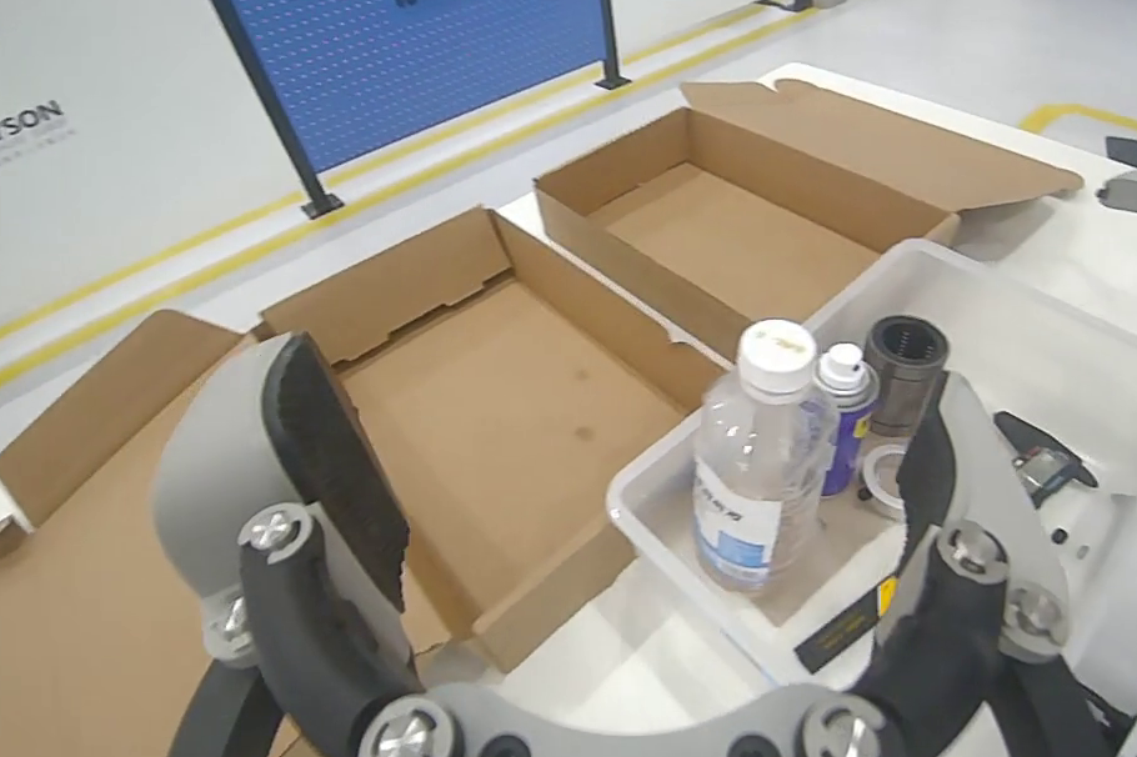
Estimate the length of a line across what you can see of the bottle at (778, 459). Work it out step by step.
True span ≈ 6.1 cm
Opposite edges: (694, 438), (826, 472)
Span in pixels = √((826 − 694)² + (472 − 438)²) = 136 px
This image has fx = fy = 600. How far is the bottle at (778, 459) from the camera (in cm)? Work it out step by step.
Distance = focal length × true span ÷ span in pixels = 600 × 6.1 ÷ 136 = 26.9 cm
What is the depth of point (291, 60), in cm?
201.6
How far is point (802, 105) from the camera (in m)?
0.758
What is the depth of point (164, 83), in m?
1.809
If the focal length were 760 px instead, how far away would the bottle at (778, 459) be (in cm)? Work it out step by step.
Distance = focal length × true span ÷ span in pixels = 760 × 6.1 ÷ 136 = 34.1 cm
